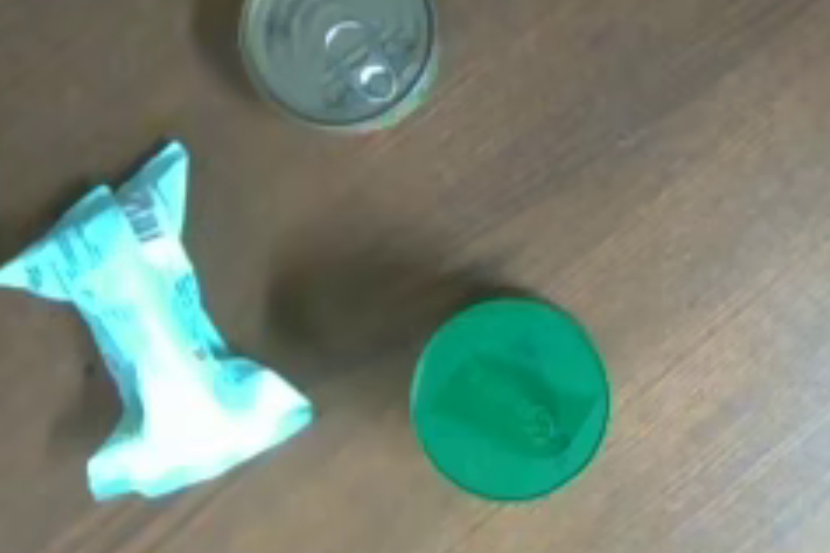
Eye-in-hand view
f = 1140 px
the green lid real width = 0.064 m
